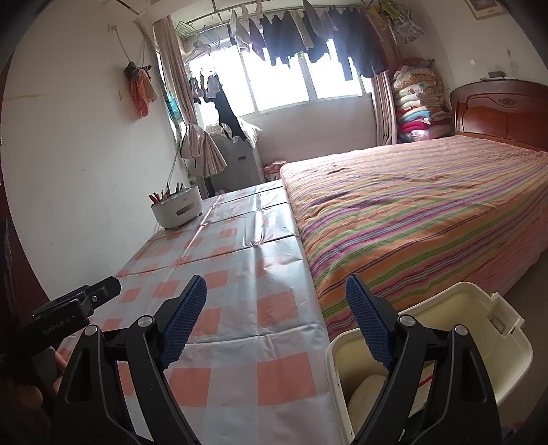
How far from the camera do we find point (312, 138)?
2.58 metres

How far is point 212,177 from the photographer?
2146 millimetres

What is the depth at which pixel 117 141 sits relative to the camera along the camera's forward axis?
2.705 feet

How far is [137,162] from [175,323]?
127.1cm

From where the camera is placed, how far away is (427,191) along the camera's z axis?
45.0 cm

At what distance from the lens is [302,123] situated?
251.3 centimetres

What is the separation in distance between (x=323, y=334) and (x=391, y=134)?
9.338ft

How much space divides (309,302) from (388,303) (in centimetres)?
19.5

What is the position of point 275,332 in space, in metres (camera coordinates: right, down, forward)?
(0.000, 0.130, 0.231)

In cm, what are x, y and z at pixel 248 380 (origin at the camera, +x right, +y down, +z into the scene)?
(-2.8, 16.2, 17.3)

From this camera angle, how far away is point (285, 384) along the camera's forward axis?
0.16 meters

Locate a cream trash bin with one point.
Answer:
[480, 318]

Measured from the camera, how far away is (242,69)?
2.21 metres

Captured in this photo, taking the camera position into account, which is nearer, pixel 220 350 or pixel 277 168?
pixel 220 350

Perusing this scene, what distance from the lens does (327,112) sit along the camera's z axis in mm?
2457

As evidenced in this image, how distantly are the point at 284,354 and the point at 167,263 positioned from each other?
41.9cm

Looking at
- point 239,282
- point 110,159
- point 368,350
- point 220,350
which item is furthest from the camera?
point 110,159

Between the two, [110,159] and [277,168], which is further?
[277,168]
